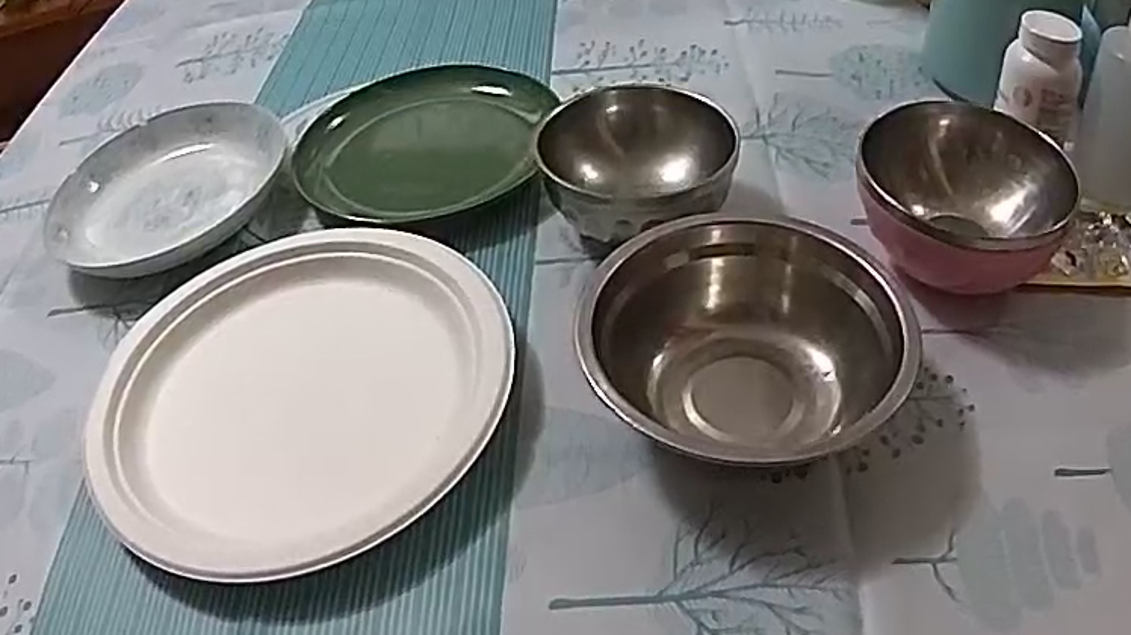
- Grasp planning: width of the white plate @ 319,386? Tell me briefly.
- Close to 22.3 centimeters.
- Distance from the wide steel bowl @ 732,339 to the white plate @ 319,386? Tell me briefly.
- ~20.8 centimeters
